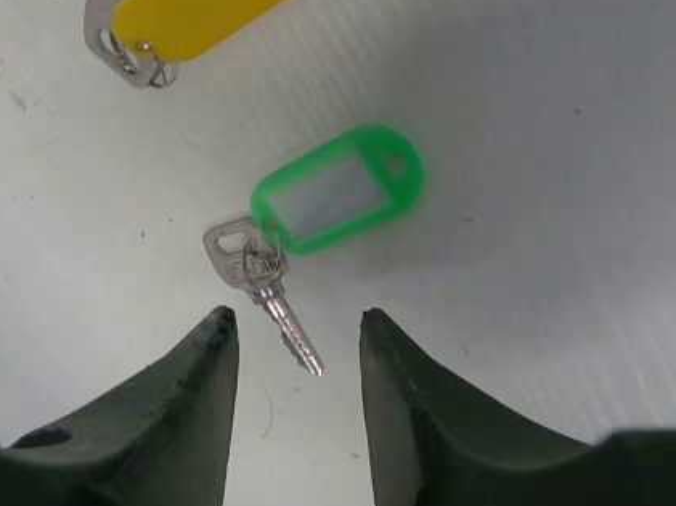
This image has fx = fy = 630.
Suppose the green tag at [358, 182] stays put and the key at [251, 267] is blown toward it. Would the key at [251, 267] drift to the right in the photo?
Yes.
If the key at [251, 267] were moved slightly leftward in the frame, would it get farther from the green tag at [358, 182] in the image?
Yes.
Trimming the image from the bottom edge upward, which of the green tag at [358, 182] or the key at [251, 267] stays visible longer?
The green tag.
